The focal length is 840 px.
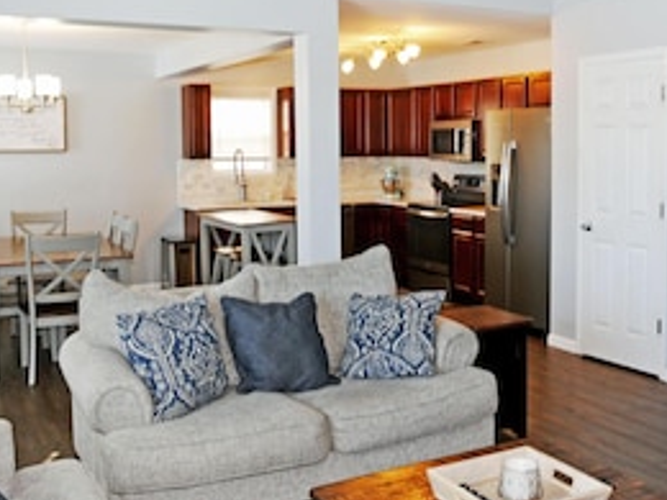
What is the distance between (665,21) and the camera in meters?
4.88

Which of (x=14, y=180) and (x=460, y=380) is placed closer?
(x=460, y=380)

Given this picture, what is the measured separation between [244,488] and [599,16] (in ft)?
12.5

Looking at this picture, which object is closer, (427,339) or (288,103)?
(427,339)

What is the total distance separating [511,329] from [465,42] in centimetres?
401

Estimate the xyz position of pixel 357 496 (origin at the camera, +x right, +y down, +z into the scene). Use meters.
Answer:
(0.08, 0.71, 2.54)

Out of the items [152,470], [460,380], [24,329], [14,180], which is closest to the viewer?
[152,470]

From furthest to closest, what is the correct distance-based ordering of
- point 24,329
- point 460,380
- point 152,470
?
point 24,329, point 460,380, point 152,470

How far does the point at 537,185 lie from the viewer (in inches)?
244

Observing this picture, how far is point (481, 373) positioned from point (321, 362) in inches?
28.4

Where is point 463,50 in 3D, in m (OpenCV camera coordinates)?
(1.32, -2.03, 8.33)

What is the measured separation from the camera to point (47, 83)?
6.67m

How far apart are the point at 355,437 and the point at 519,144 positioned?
3.53 meters

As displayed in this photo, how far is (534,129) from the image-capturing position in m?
6.16

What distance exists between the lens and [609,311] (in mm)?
5498

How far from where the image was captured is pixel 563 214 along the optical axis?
19.2ft

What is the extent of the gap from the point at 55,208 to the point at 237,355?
5.32m

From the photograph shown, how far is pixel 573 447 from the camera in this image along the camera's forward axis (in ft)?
13.4

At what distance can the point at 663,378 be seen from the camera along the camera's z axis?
16.8 ft

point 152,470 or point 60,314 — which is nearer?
point 152,470

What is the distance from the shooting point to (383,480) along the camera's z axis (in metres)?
2.64

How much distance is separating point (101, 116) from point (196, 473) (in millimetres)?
6013

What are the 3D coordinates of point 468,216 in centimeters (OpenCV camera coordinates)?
(122, -31, 747)
